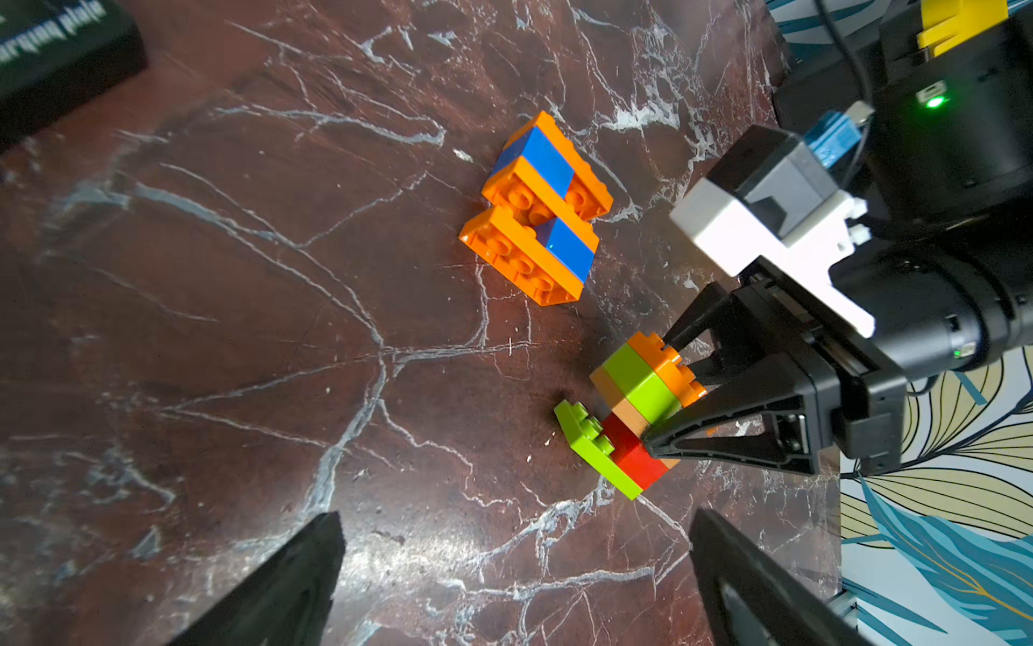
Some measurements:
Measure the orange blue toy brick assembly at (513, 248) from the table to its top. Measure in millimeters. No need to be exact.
31 millimetres.
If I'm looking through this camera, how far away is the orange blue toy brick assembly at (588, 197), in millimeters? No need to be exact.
211 millimetres.
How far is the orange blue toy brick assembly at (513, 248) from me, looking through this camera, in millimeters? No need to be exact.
184 millimetres.
